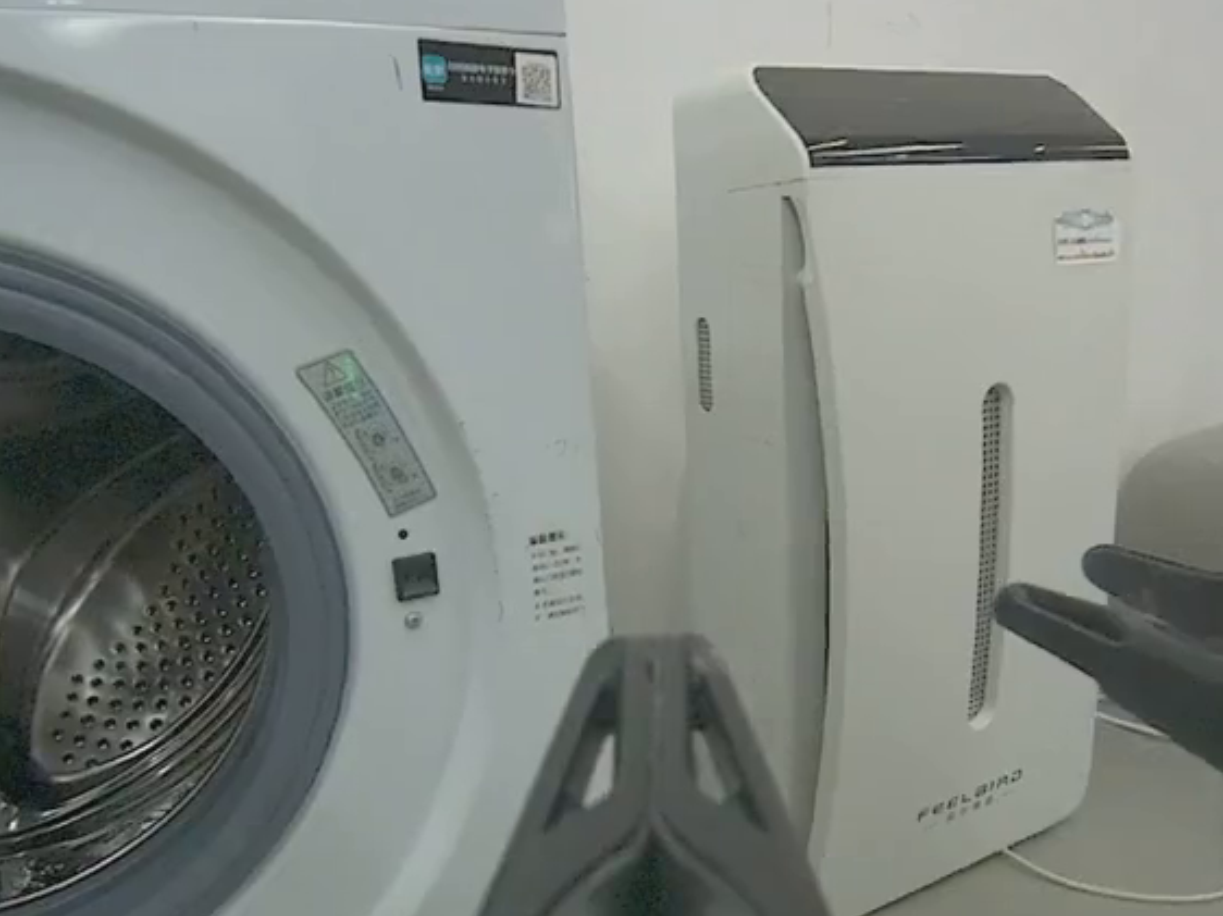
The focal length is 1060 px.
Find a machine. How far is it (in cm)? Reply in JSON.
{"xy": [902, 199], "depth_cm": 79.1}
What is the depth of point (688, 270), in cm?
91.8
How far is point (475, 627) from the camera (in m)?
0.539
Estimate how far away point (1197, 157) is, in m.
1.362
